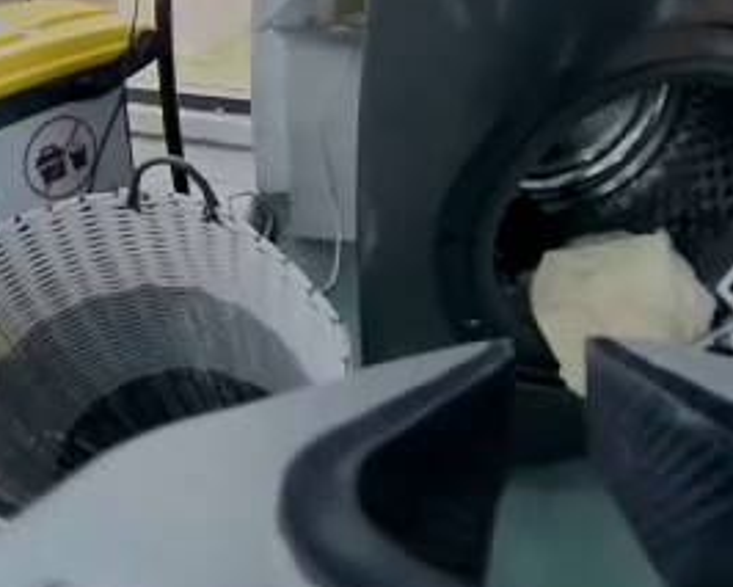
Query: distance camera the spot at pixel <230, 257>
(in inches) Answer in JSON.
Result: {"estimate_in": 20.4}
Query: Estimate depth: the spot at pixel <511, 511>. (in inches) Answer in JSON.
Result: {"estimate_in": 24.6}
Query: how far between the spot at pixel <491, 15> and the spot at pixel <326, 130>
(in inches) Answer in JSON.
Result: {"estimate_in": 27.2}
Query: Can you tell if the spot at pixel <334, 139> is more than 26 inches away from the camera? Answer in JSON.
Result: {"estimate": true}
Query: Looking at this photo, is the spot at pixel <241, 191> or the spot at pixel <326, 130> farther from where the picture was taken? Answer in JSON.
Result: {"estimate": "spot at pixel <241, 191>"}
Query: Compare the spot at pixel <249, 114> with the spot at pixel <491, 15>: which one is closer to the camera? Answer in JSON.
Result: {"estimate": "spot at pixel <491, 15>"}
